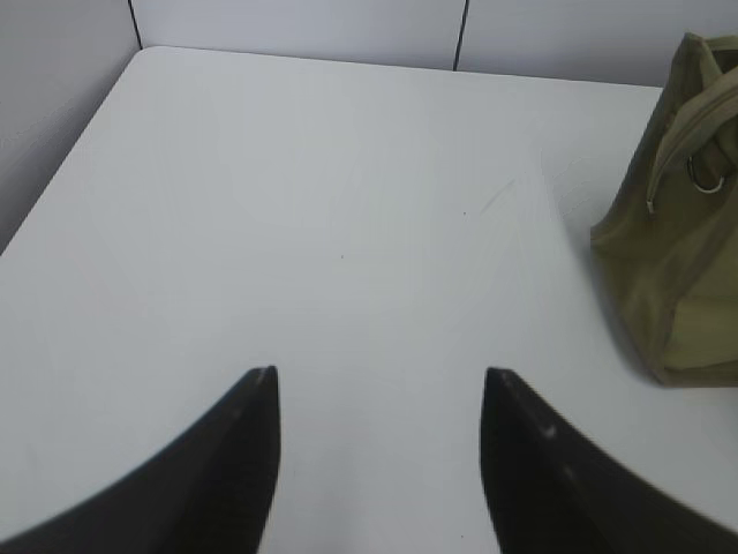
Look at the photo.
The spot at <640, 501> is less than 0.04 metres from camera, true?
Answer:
No
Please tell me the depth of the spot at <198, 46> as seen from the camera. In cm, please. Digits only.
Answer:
73.6
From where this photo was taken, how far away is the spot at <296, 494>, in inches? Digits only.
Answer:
13.9
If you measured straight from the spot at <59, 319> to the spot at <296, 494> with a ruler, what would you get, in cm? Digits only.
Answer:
22.7
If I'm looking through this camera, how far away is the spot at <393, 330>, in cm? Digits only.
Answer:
44.6
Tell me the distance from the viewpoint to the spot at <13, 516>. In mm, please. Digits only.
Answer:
332
